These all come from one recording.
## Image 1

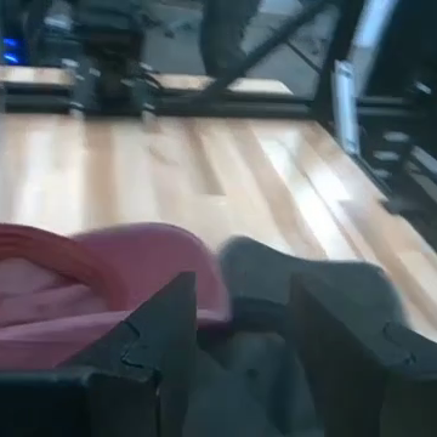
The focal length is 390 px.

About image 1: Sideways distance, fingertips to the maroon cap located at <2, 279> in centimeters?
left: 19.5 centimetres
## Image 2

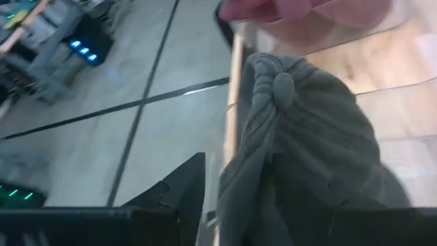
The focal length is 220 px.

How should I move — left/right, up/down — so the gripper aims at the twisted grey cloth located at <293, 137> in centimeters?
right: 2.9 centimetres and up: 0.9 centimetres
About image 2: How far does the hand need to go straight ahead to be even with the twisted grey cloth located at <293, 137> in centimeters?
1.2 centimetres
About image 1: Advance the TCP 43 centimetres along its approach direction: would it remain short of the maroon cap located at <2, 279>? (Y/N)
N
